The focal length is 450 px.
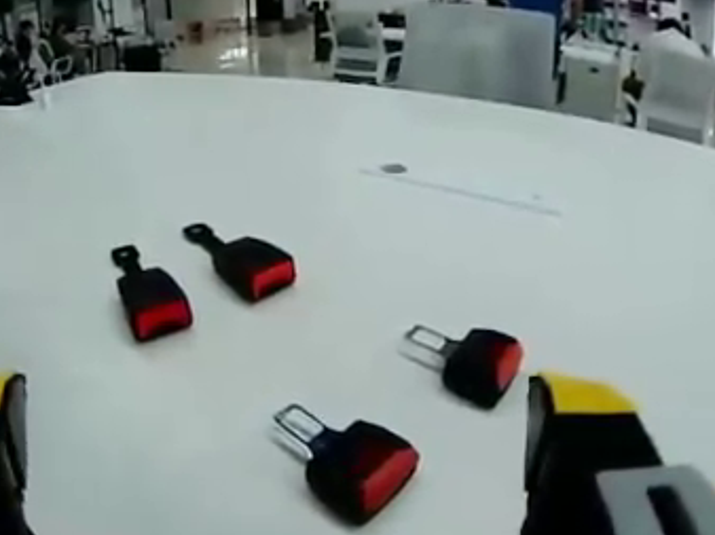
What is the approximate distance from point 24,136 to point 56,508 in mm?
949

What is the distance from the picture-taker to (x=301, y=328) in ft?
1.17

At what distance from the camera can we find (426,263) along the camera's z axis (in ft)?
1.46

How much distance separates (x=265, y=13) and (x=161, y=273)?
5982 mm

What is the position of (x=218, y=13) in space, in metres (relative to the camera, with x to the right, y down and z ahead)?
(-1.815, -3.483, 5.214)

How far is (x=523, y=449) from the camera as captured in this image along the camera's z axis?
263mm

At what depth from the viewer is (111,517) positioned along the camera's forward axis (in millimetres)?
197

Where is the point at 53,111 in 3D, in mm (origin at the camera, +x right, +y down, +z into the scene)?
(-851, -424, 993)

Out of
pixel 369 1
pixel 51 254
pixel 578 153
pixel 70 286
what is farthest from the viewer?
pixel 369 1

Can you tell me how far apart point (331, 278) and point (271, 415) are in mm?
166

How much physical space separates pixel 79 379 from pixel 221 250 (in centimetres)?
17.7

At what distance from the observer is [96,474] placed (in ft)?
0.71

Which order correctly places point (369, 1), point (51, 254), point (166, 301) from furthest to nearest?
point (369, 1), point (51, 254), point (166, 301)

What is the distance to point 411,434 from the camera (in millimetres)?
275

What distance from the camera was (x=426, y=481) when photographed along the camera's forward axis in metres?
0.25

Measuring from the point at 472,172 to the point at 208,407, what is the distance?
527mm

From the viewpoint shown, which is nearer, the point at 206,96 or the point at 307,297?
the point at 307,297

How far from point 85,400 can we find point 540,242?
0.47 metres

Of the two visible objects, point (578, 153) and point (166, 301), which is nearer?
point (166, 301)

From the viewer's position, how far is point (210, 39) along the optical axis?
5268 mm

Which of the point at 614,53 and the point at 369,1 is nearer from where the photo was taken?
the point at 614,53

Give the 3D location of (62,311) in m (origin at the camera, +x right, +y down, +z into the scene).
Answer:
(-0.257, 0.051, 0.335)

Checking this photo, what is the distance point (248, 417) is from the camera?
10.89 inches
